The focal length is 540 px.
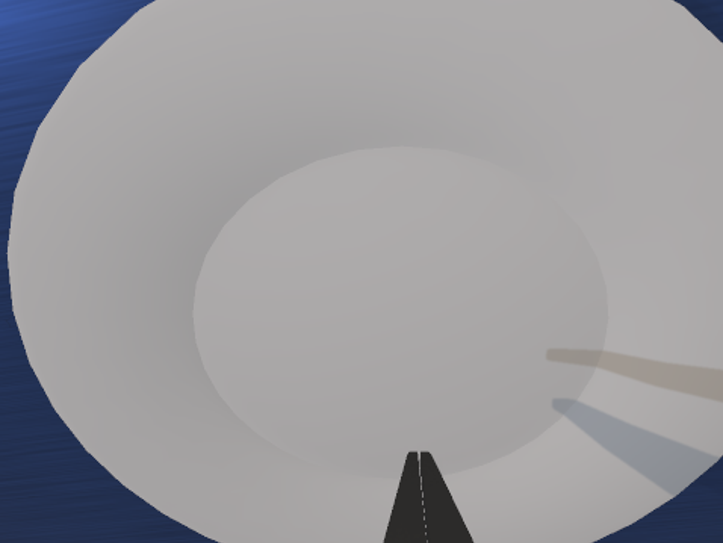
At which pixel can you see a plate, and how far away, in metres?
(397, 254), 0.156 metres

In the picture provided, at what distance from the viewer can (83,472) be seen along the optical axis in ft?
0.72

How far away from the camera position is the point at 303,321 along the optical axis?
170 mm

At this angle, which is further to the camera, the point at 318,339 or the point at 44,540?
the point at 44,540

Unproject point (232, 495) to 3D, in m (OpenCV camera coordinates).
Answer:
(-0.049, 0.085, 0.205)

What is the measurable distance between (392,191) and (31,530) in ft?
0.75

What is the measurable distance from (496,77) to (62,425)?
0.20 meters

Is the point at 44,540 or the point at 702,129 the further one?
the point at 44,540

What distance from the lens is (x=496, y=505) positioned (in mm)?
204

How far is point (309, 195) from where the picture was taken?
0.15m

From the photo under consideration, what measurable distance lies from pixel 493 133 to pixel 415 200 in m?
0.03

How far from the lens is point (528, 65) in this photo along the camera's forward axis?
12.1 cm

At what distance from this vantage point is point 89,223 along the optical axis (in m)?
0.15

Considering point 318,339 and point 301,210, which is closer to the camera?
point 301,210

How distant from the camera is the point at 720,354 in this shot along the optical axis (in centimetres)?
16.0

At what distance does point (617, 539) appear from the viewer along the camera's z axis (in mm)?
228

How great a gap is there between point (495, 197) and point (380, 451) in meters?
0.11

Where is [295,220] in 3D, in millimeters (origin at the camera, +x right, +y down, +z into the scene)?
(-19, -15, 152)
